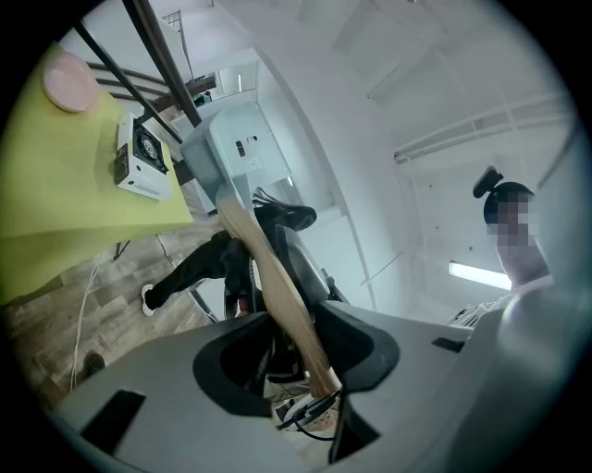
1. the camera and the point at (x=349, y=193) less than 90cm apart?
No
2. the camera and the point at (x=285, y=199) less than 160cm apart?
No
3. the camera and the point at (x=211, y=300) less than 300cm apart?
Yes
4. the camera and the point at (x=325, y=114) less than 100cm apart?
No
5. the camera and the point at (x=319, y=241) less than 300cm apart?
Yes
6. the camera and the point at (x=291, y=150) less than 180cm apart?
No
